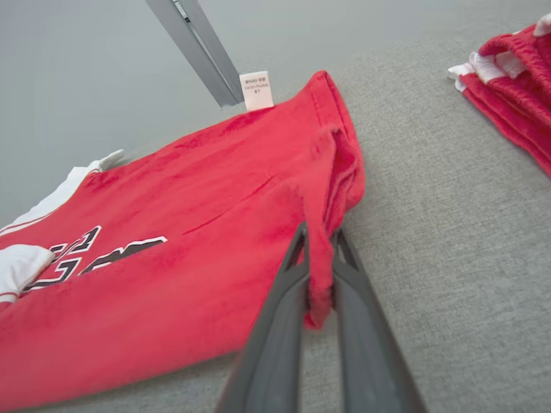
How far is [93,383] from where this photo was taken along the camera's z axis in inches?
6.19

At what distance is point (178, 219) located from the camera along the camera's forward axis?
0.22m

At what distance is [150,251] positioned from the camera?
194 millimetres

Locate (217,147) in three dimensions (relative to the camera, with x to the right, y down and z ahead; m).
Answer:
(-0.051, -0.052, 0.260)

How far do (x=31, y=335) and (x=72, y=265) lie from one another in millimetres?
59

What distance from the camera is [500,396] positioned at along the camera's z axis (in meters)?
0.09

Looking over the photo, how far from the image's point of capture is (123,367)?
0.498ft

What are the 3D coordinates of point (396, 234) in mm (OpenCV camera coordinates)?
(64, 15, 145)

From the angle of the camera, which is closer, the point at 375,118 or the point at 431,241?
the point at 431,241

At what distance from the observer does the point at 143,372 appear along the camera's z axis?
15.0 cm

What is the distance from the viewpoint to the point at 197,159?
0.847 ft

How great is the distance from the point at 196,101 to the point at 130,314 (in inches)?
21.99

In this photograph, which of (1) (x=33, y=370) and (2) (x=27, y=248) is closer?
(1) (x=33, y=370)

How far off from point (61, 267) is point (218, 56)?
1.556 ft

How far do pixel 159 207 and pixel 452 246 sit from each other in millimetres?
211

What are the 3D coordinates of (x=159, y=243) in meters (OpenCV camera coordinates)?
(-0.078, 0.025, 0.203)

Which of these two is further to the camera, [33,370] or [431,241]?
[33,370]

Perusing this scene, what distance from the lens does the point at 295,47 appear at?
0.55 meters

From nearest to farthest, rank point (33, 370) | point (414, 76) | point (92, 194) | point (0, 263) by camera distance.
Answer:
point (33, 370) < point (414, 76) < point (0, 263) < point (92, 194)

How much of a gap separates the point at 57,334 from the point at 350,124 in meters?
0.23

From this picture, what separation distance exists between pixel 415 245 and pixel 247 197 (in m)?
0.11

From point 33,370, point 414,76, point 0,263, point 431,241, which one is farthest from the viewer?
point 0,263

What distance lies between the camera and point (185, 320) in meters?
0.14
